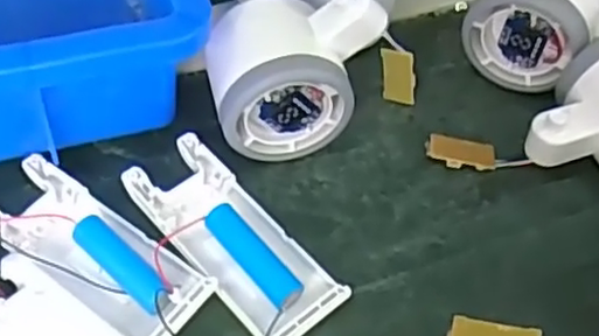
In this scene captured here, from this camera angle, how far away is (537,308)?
0.311m

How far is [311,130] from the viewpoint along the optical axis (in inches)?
13.51

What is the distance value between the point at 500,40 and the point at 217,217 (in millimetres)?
167

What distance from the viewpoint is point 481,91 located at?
0.383 metres

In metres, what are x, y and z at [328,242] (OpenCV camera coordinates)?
(0.013, 0.032, 0.327)

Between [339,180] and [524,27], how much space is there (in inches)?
4.54

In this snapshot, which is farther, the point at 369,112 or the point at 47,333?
the point at 369,112

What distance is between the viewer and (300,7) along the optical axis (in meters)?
0.334

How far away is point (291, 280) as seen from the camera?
0.302 m

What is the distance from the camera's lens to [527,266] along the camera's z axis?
32.5 centimetres

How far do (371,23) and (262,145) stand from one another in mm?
73

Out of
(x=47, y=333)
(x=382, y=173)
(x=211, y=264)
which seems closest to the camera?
(x=47, y=333)

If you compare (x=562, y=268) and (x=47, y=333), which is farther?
(x=562, y=268)

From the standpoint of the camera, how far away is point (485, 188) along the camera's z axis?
349 millimetres

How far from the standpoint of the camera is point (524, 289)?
31.8 cm

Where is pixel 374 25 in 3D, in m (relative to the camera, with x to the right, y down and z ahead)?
(0.032, -0.061, 0.323)

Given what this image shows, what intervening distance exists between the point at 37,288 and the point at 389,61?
0.615ft

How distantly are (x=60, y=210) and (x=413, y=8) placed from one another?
0.724ft

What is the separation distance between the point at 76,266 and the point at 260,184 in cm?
8.8

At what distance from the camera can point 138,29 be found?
293 millimetres

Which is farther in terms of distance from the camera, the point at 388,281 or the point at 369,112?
the point at 369,112

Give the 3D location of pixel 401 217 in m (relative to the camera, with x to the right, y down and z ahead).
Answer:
(0.045, 0.022, 0.338)

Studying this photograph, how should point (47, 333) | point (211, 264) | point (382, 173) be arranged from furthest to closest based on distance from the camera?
point (382, 173) > point (211, 264) > point (47, 333)
